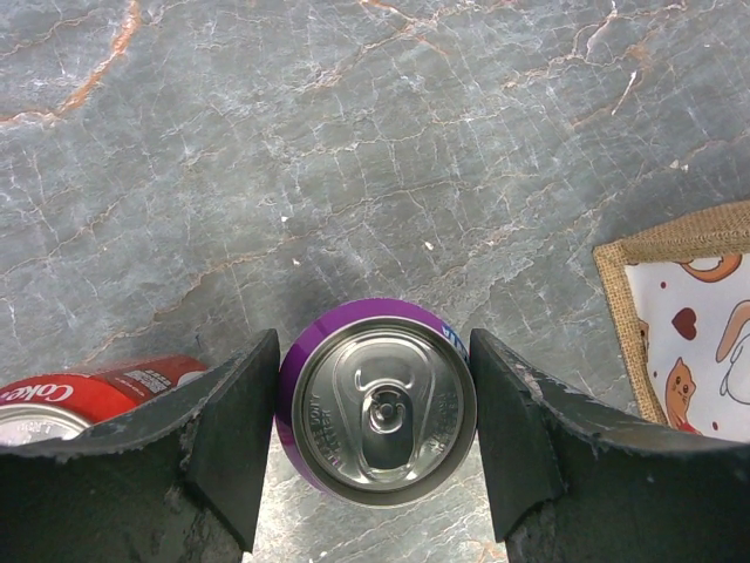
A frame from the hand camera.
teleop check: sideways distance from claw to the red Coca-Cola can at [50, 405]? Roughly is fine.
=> left 87 millimetres
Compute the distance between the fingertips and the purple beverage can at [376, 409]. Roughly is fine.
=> approximately 26 millimetres
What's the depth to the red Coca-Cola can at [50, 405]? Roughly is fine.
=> approximately 121 millimetres
